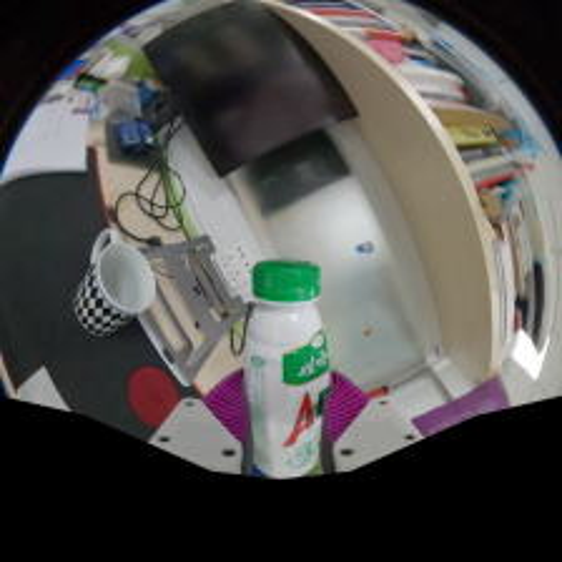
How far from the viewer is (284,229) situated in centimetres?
48.6

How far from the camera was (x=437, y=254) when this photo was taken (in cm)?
34.2

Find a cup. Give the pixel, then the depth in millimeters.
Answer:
(114, 272), 208 millimeters

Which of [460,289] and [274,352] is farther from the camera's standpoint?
[460,289]

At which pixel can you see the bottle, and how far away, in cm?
(287, 365), 9.4 cm

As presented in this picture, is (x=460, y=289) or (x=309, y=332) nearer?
(x=309, y=332)

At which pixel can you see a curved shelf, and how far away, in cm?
(422,131), 19.4 cm

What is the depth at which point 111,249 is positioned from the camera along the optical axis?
6.92 inches

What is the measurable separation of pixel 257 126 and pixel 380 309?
0.491 m

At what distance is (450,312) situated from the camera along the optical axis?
366 millimetres

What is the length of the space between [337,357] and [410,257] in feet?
1.019

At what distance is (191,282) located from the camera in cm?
36.3

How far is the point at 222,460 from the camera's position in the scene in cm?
5.4

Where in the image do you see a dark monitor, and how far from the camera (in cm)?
(252, 101), 32.4 cm

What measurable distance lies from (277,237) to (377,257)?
9.25 inches

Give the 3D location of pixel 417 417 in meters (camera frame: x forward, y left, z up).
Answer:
(0.278, -0.247, -0.252)

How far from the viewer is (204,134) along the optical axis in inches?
13.99

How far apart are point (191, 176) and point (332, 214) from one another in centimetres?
34.6

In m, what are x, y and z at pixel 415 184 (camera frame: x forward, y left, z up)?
(0.306, -0.234, 0.168)

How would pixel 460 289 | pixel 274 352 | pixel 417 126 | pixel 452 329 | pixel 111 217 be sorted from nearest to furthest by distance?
pixel 274 352, pixel 417 126, pixel 111 217, pixel 460 289, pixel 452 329

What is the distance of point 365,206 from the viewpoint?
447mm
